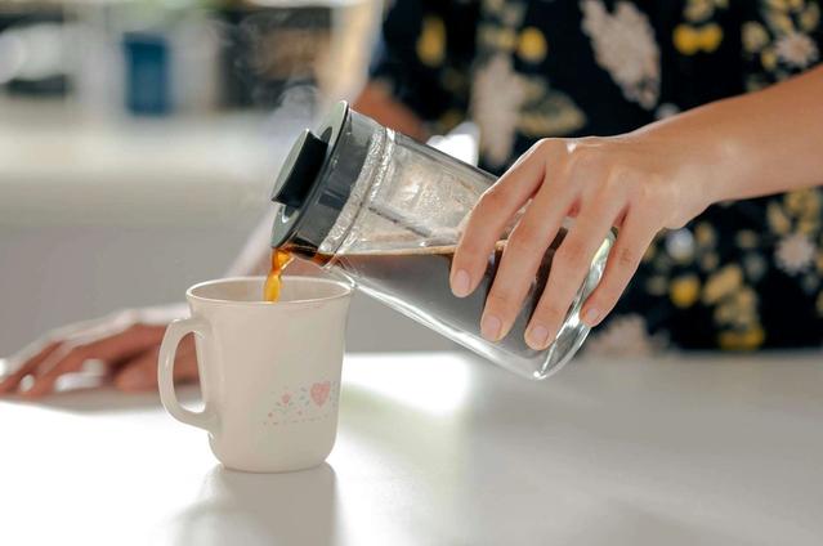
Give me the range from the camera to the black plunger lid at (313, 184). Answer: About 0.871 meters from the camera.
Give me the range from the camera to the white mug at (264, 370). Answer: About 0.931 meters from the camera.
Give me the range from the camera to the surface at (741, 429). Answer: About 1.038 meters from the camera.
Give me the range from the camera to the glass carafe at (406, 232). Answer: About 0.912 meters from the camera.
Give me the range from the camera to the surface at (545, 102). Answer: About 1.342 meters from the camera.
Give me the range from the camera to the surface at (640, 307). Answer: About 1.334 meters from the camera.
